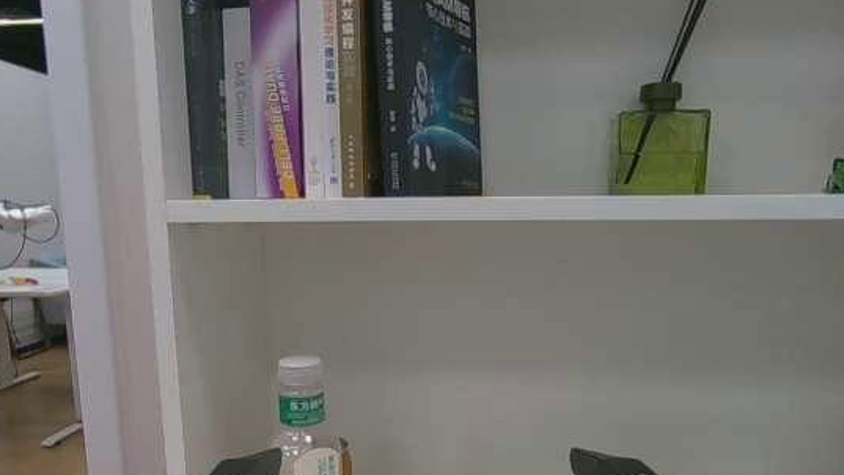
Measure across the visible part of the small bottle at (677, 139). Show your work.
Physical size: about 8.8 cm
Edges: (620, 137), (708, 141)
Size in the image = sqrt((708 - 620)^2 + (141 - 137)^2) = 88 px
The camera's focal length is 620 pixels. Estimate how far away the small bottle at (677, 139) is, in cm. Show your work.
Depth = focal length * physical size / size in the image = 620 * 8.8 / 88 = 62.0 cm
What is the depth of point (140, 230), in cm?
76.6
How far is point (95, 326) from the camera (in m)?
0.792
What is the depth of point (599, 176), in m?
0.686
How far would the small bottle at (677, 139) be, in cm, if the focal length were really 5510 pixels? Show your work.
Depth = focal length * physical size / size in the image = 5510 * 8.8 / 88 = 551.0 cm
